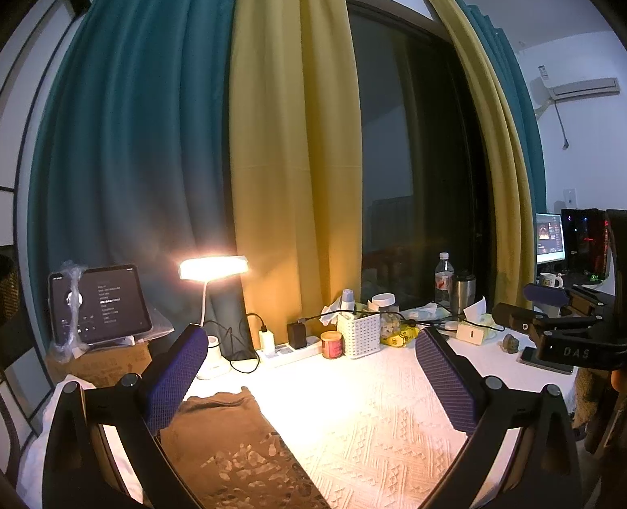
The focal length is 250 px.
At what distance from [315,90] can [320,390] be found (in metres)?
0.758

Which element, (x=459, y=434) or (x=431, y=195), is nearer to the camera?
(x=459, y=434)

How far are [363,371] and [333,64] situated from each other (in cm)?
81.8

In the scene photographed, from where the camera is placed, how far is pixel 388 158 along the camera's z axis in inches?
40.17

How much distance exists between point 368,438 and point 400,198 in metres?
1.002

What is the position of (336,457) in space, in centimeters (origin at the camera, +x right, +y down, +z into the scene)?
(3.7, 31.4, 28.7)

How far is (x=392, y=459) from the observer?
266mm

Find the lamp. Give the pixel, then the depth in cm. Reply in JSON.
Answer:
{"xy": [213, 269], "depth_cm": 47.4}

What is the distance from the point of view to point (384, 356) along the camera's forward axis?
60.7 cm

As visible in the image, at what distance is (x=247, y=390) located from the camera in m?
0.455

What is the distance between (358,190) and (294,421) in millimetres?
552

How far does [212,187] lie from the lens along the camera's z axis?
52.8cm

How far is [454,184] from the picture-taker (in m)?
1.041

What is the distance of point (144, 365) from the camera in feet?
1.370

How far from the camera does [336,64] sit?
1.773 ft

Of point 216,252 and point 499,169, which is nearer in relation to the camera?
point 216,252

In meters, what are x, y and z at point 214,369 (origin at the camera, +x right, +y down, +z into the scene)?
(-0.251, 0.294, 0.547)

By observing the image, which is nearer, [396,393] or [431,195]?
[396,393]

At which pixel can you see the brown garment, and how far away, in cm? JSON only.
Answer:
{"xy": [233, 435], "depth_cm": 32.6}
